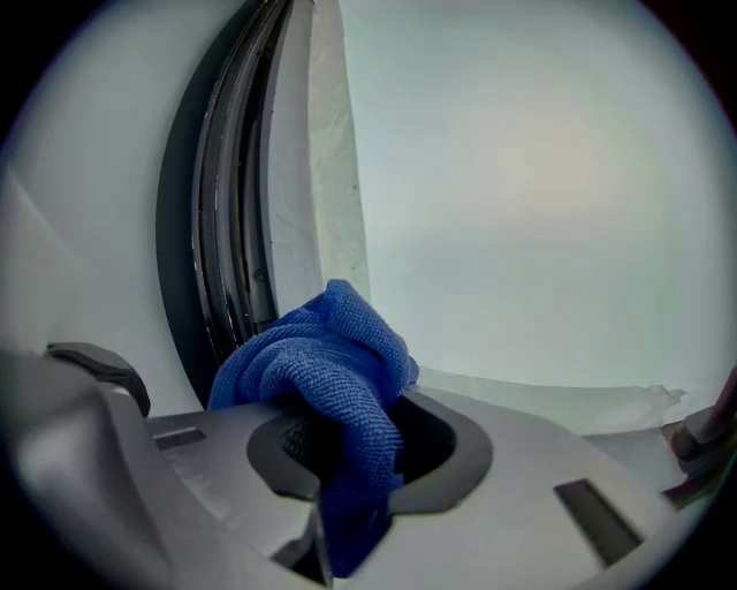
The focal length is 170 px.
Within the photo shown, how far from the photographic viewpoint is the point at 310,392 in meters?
0.07

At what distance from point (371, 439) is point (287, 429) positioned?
3.5 cm

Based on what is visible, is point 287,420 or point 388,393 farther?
point 388,393

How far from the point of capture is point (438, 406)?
0.07m

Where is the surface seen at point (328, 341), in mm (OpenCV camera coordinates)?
(-20, 24, 83)

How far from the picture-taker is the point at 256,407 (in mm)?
61

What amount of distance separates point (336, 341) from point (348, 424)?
38 millimetres

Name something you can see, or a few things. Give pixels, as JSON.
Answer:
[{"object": "cloth", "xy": [333, 358]}]

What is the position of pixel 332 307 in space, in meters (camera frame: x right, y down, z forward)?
(-0.018, 0.006, 0.082)

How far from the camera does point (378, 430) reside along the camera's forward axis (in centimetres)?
6.4

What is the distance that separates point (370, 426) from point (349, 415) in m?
0.01

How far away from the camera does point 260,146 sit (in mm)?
105

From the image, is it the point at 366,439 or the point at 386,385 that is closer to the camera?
the point at 366,439

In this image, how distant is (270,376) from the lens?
71 mm

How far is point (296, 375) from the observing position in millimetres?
68

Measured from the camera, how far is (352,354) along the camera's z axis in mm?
82
